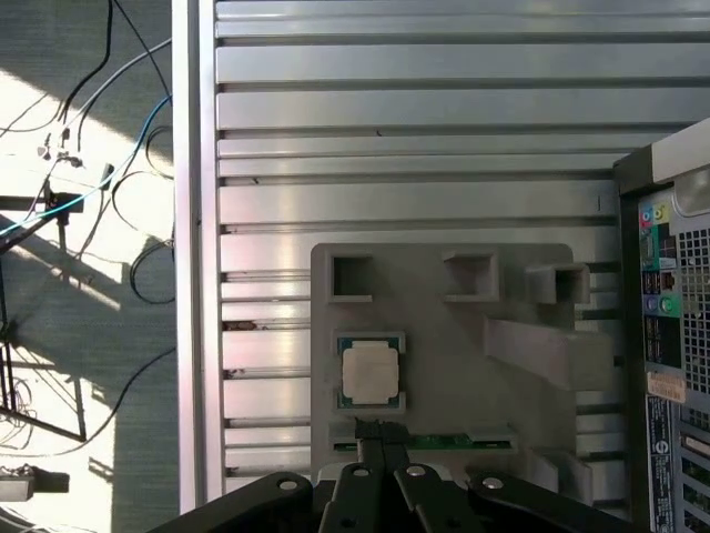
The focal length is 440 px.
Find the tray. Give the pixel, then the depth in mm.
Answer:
(444, 344), 358 mm

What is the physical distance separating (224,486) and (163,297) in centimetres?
91.9

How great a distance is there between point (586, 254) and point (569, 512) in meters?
0.314

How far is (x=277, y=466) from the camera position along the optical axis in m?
0.359

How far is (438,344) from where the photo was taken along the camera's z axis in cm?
35.8

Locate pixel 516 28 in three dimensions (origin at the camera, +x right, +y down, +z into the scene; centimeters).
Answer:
(14.0, -21.0, 37.4)

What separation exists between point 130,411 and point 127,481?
0.187 meters

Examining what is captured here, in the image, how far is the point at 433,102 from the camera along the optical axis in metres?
0.370

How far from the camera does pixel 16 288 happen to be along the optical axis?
3.826 feet

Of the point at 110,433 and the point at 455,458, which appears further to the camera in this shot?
the point at 110,433

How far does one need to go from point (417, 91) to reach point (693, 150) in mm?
202

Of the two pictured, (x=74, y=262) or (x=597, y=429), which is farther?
(x=74, y=262)

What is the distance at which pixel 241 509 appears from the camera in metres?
0.099

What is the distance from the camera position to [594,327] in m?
0.368

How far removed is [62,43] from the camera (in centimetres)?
119.2

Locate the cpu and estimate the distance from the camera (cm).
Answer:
[369,372], 34.1 cm

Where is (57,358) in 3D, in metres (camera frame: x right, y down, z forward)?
(-0.793, 0.228, 1.166)

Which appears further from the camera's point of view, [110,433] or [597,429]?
[110,433]

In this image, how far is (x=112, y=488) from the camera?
1.161 metres
